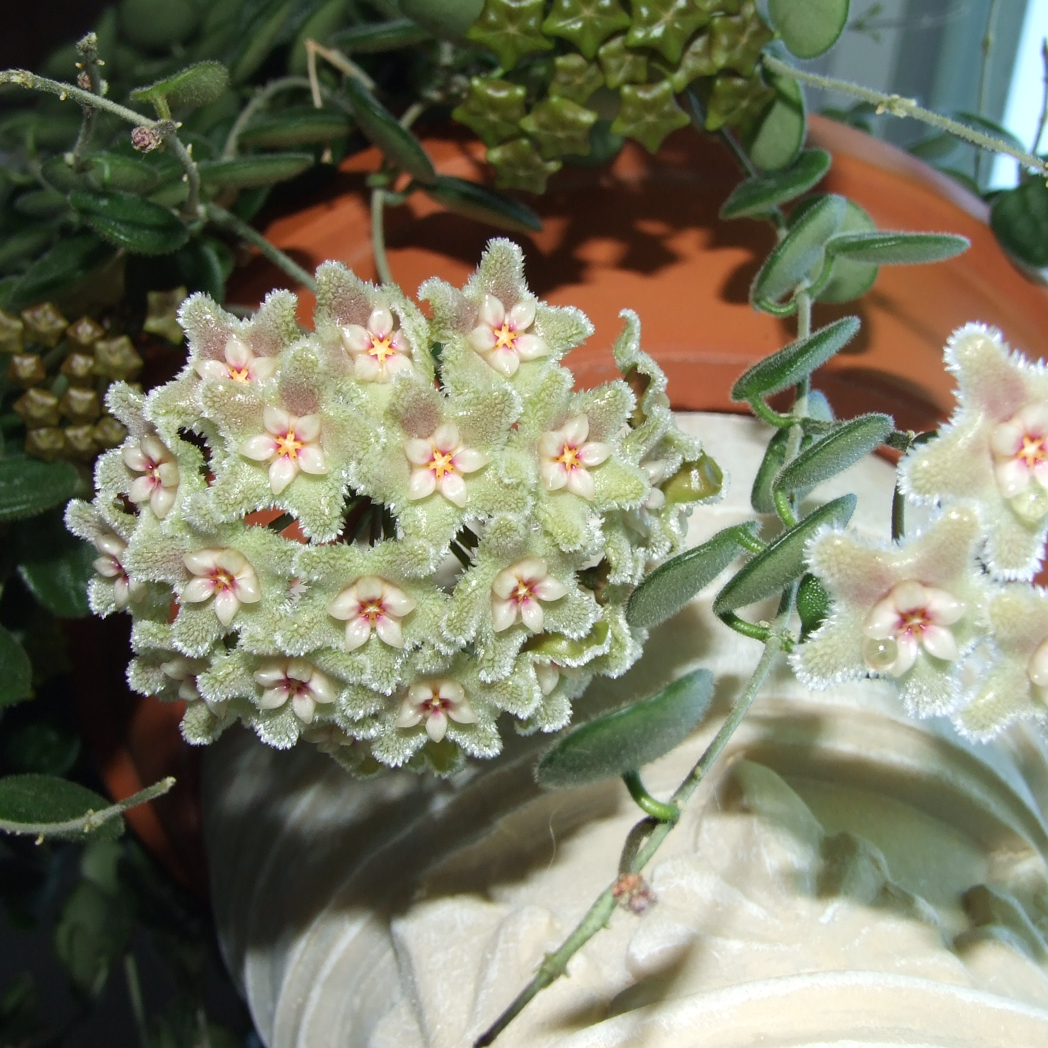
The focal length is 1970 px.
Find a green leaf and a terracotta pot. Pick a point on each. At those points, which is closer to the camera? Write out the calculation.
Green leaf: at (627, 736), depth ≈ 14.9 cm
Terracotta pot: at (686, 334), depth ≈ 20.7 cm
Compare the depths: 14.9 < 20.7
Answer: green leaf
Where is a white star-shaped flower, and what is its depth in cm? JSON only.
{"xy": [1021, 444], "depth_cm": 15.4}
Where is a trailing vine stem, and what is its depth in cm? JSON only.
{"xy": [990, 144], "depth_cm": 17.6}
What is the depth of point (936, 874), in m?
0.184
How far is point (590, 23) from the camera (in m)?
0.191
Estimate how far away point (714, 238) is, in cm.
21.4
